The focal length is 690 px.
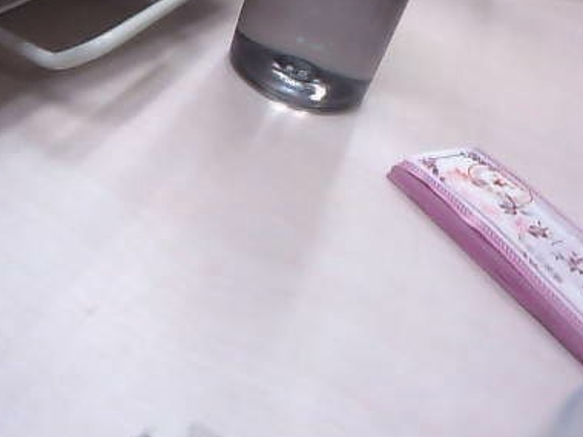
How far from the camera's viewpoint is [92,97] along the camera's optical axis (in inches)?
10.77

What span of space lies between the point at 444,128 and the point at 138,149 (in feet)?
0.536

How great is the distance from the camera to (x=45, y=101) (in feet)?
0.855

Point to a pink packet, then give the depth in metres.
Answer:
(545, 264), 0.274 metres

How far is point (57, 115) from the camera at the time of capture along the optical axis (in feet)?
0.842

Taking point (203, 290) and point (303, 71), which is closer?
point (203, 290)

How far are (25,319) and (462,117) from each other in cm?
25.4

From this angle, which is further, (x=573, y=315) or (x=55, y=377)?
(x=573, y=315)

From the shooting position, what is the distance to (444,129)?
0.350m

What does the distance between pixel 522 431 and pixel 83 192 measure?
0.515 feet

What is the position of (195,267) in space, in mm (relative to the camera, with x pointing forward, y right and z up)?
(223, -31, -16)

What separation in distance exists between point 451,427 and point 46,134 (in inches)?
6.57

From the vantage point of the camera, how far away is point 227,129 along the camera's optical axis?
288mm

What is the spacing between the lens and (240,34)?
0.322m

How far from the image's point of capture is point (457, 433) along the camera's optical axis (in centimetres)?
21.0

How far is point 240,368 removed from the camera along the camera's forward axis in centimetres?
20.0

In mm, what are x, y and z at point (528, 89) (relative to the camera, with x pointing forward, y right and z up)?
(420, 139, 76)
